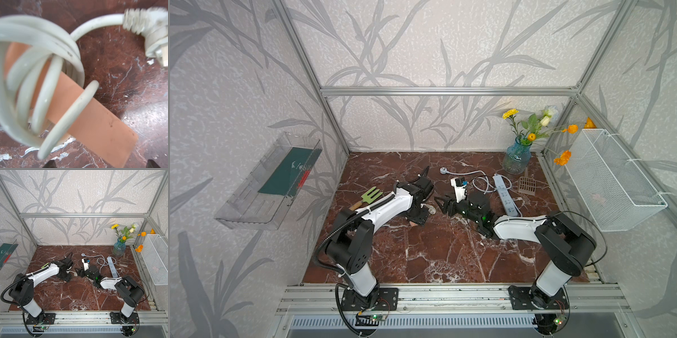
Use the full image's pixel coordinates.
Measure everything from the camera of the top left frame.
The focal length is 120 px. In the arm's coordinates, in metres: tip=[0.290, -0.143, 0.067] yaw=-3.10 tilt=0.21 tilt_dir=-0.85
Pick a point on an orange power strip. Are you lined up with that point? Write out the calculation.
Orange power strip: pixel (97, 122)
Going straight down, the gripper lands at: (106, 127)
Gap right in the image ≈ -0.004 m
Gap up in the image ≈ 0.034 m
Image right, in the arm's axes = (cos(yaw), sin(yaw)) = (cos(-3.10), sin(-3.10)) = (-0.999, -0.042)
Image up, in the arm's axes = (-sin(yaw), cos(yaw)) = (0.042, -0.999)
Move = gap right × image right + gap up × image up = -0.004 × (-0.999, -0.042) + 0.034 × (0.042, -0.999) = (0.005, -0.034) m
Target = tip + move = (0.290, -0.143) + (0.005, -0.034) = (0.295, -0.177) m
Distance to move = √(0.005² + (-0.034)²) = 0.034 m
Lined up (within 0.02 m)? 0.034 ≥ 0.02, so no
